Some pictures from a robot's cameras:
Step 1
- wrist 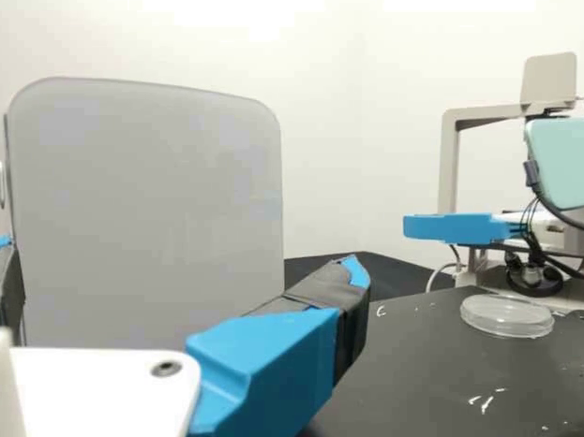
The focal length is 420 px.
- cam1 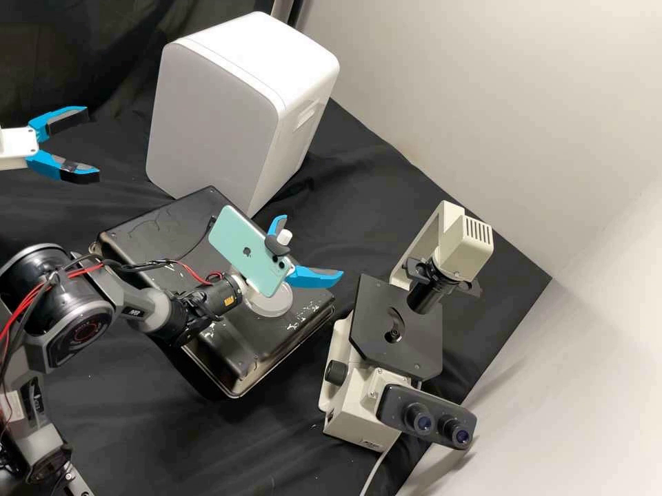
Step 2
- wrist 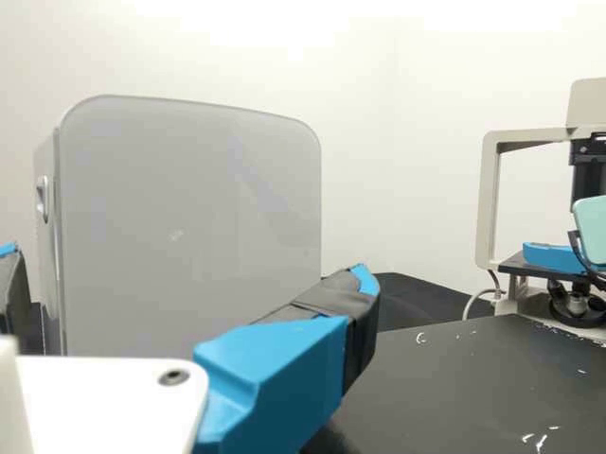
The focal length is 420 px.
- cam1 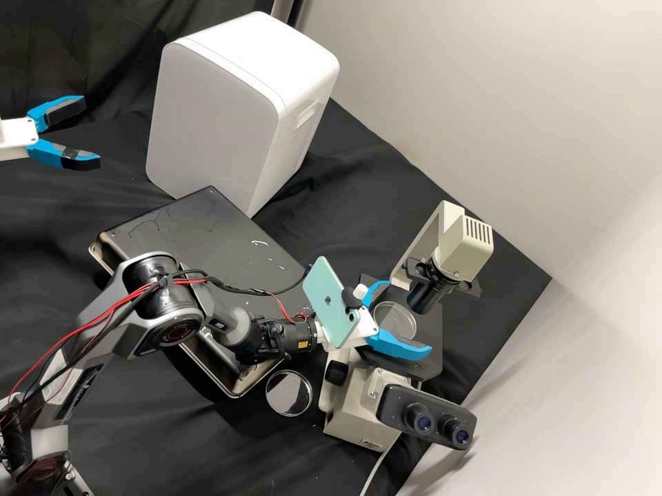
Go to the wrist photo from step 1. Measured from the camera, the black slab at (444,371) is 14.8in away.
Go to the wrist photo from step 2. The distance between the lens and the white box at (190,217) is 15.7in.
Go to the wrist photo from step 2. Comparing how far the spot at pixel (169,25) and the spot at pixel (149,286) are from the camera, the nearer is the spot at pixel (149,286).
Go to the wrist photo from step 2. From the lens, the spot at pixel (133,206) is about 14.7in away.
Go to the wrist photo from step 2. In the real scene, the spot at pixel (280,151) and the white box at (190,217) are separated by 4.6in, point to point.
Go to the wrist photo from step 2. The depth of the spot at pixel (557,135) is 25.5in.
